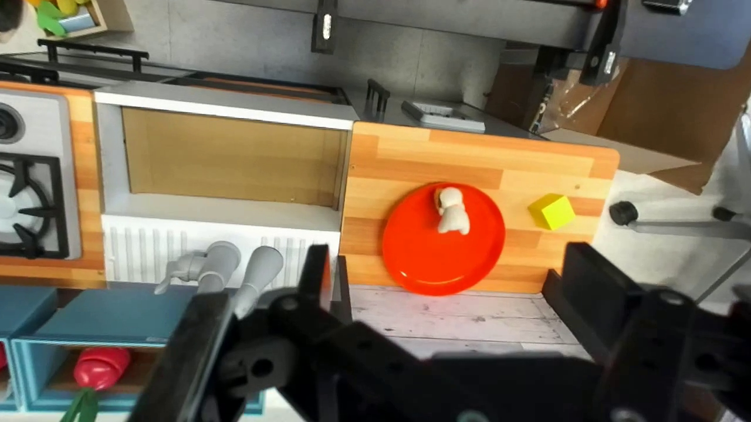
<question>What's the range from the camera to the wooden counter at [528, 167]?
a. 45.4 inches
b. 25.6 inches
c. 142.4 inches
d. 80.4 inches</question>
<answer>b.</answer>
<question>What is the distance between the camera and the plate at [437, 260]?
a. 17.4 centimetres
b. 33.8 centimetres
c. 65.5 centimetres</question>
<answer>c.</answer>
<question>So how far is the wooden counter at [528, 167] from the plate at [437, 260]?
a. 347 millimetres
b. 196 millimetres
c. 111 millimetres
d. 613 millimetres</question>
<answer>b.</answer>
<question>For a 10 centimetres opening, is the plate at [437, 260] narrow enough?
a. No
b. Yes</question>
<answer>a.</answer>
